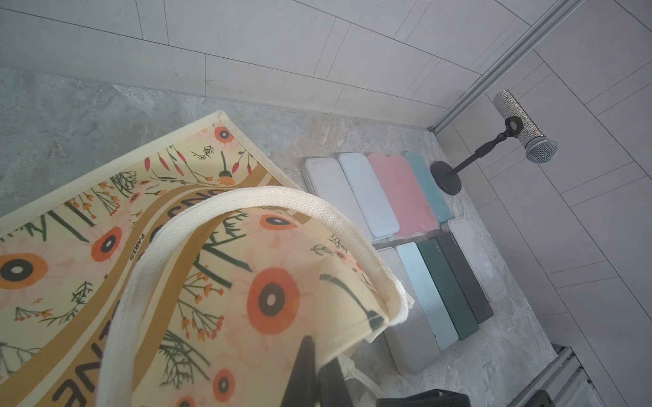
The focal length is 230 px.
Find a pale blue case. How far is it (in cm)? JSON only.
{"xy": [442, 211], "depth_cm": 63.4}
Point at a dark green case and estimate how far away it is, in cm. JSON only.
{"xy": [456, 304], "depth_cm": 49.0}
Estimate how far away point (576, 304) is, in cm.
60.7
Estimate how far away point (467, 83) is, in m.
0.714
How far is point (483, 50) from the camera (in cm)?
61.9
